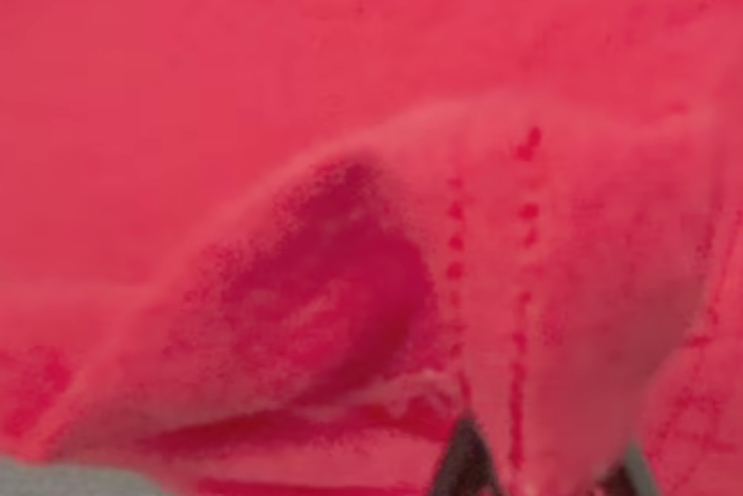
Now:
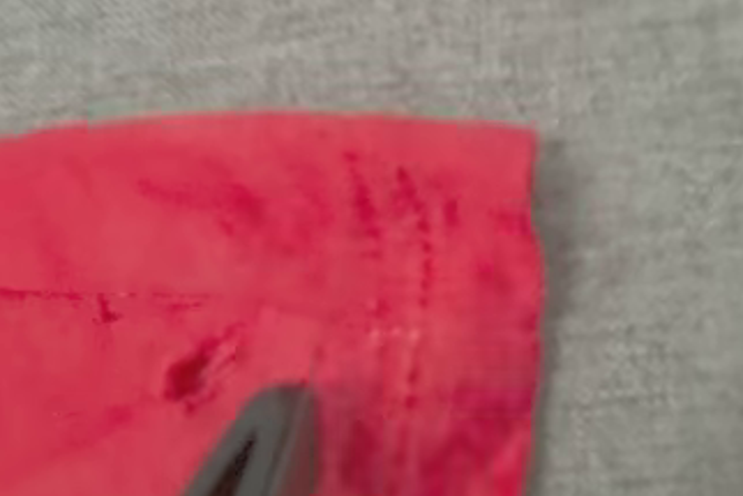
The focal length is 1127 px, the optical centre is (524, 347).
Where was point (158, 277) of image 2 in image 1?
out of view
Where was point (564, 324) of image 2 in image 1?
out of view
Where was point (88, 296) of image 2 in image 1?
out of view
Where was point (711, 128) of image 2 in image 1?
out of view
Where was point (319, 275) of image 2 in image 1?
out of view
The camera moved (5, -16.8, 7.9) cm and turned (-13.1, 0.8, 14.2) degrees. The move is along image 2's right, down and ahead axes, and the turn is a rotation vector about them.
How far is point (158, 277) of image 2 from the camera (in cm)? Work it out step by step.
In image 1: out of view, so can't triangulate
Estimated depth ≈ 12.2 cm
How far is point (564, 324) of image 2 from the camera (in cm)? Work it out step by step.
In image 1: out of view, so can't triangulate
Estimated depth ≈ 11.2 cm
